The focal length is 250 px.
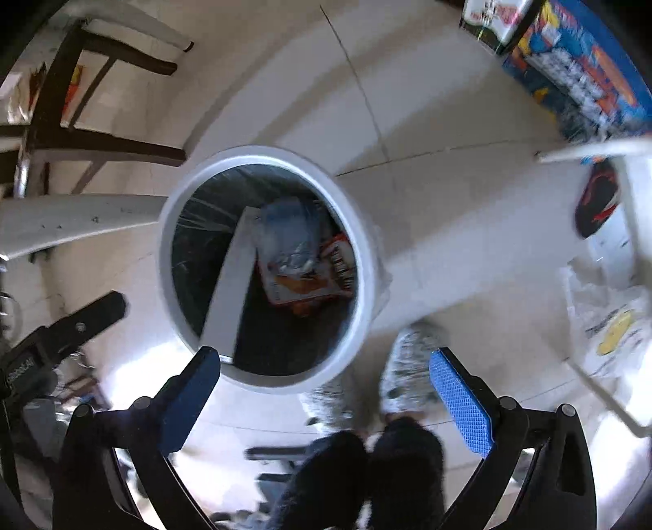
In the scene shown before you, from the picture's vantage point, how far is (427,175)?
394 millimetres

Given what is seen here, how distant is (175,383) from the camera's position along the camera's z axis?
0.073 m

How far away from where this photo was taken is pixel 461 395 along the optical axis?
0.250 ft

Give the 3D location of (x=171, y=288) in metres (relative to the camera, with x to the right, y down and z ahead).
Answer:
(-0.186, 0.012, 0.264)

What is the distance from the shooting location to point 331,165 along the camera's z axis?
1.410 ft

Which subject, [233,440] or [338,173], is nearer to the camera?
[338,173]

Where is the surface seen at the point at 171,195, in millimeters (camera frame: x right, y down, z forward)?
(-165, -90, 223)

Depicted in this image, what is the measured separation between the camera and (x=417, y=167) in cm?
39.5

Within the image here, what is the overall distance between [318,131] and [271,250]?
0.278 meters

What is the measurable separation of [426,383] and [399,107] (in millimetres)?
521

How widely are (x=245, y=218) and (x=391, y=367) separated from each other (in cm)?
36.0

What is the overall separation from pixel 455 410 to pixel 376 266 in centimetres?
12.1

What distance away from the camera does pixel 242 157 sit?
19.3 centimetres

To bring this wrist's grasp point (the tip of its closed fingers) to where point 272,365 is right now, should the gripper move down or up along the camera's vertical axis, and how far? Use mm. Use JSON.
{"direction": "down", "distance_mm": 61}

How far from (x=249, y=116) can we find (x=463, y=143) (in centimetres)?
44.0

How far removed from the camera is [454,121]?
356 mm

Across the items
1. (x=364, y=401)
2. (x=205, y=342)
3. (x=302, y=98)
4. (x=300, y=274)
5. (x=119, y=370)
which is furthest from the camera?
(x=119, y=370)

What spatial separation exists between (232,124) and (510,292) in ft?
2.248

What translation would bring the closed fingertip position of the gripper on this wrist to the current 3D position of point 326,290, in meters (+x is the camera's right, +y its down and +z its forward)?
(0.001, -0.021, 0.186)

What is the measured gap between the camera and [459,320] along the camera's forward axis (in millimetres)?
434

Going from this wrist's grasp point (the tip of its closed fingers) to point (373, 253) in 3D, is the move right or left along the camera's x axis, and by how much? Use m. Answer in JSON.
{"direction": "right", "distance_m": 0.035}

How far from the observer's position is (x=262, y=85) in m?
0.418

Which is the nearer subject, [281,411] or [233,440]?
[281,411]

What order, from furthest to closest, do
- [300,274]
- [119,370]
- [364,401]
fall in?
[119,370] → [364,401] → [300,274]

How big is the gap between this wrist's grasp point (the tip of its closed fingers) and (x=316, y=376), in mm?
98

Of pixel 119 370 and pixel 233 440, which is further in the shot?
pixel 119 370

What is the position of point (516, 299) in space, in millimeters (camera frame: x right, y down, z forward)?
(387, 42, 396)
